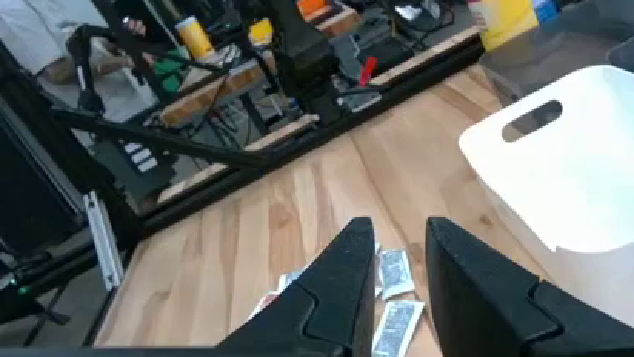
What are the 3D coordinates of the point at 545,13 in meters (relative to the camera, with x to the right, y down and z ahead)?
(0.300, -0.217, 0.627)

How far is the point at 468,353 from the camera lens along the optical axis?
0.261 feet

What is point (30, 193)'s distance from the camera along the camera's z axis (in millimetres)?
2759

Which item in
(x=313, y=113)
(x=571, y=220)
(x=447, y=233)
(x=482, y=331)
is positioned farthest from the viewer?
(x=313, y=113)

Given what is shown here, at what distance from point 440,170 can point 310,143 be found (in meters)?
0.292

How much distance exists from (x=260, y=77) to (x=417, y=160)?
53.49 inches

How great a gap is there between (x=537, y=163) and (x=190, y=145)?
552 mm

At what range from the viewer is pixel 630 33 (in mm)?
519

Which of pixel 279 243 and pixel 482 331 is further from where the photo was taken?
pixel 279 243

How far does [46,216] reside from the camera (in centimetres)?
282.3

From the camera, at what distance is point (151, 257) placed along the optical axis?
0.753 meters

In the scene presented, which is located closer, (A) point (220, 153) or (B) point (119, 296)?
(B) point (119, 296)

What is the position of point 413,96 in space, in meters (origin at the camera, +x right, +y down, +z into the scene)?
(0.151, -0.129, 0.773)

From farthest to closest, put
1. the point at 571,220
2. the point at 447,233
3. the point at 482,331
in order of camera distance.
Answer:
the point at 571,220 → the point at 447,233 → the point at 482,331

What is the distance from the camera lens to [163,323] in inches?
22.35

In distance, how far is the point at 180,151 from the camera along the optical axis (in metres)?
0.806

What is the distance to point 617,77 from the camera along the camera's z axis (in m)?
0.365

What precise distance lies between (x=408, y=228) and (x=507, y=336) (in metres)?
0.424

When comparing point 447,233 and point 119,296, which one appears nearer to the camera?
point 447,233

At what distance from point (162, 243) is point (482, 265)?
744 millimetres

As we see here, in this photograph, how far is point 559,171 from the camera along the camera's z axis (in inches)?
16.01

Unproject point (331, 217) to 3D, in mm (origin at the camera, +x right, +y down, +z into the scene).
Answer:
(18, 44, 578)

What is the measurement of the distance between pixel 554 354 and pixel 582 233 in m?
0.348
